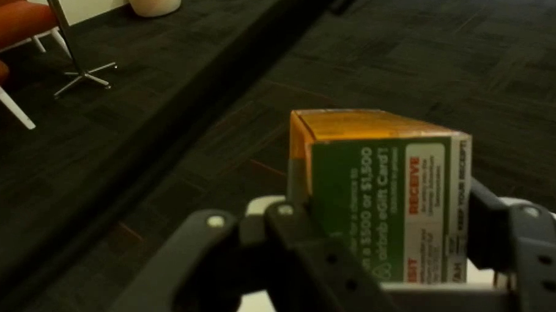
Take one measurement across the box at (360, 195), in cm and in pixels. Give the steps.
Actual size ~ 5.5 cm
Edges: (287, 192), (468, 200)
Size in pixels = sqrt((468 - 287)**2 + (200 - 192)**2) = 181 px
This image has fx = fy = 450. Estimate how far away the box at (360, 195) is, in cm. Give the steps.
Distance from the camera = focal length * actual size / size in pixels = 450 * 5.5 / 181 = 13.7 cm
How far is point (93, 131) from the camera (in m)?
2.56
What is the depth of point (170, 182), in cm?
204.8
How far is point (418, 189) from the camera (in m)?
0.14
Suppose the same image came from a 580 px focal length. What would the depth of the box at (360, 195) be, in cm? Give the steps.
Distance from the camera = focal length * actual size / size in pixels = 580 * 5.5 / 181 = 17.6 cm
